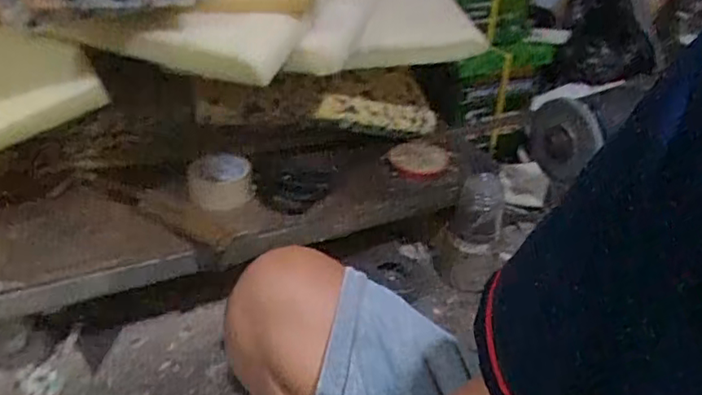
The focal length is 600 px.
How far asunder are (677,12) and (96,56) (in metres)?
1.40

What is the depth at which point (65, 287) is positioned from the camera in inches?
31.46

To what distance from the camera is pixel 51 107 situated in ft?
2.70

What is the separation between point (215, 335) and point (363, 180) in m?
0.35

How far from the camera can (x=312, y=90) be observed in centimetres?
97.0

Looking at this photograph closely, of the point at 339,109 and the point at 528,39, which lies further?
the point at 528,39

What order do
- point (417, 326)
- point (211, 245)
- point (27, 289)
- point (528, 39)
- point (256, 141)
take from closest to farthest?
point (417, 326) → point (27, 289) → point (211, 245) → point (256, 141) → point (528, 39)

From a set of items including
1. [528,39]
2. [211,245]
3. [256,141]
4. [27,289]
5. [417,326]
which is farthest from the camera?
[528,39]

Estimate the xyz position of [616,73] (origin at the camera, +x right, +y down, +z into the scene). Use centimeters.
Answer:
(70.4, -32.8, 158.0)

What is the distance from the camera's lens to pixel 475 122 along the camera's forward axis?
1.30 m

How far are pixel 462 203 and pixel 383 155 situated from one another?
0.17 m

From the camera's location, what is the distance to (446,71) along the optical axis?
47.01 inches

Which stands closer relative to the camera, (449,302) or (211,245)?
(211,245)

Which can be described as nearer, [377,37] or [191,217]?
[191,217]

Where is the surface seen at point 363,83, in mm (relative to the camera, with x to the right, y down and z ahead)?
(22, -200, 1058)

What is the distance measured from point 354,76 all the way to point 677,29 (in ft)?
3.27

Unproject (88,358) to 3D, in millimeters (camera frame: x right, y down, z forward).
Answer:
(-391, 240, 905)

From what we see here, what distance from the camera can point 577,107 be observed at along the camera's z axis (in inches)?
48.16

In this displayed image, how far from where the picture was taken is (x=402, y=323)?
1.606ft

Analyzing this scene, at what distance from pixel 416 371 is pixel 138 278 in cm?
50.6

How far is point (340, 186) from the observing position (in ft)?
3.31

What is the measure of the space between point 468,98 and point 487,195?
33.6 centimetres

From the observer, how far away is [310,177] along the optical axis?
3.288 ft
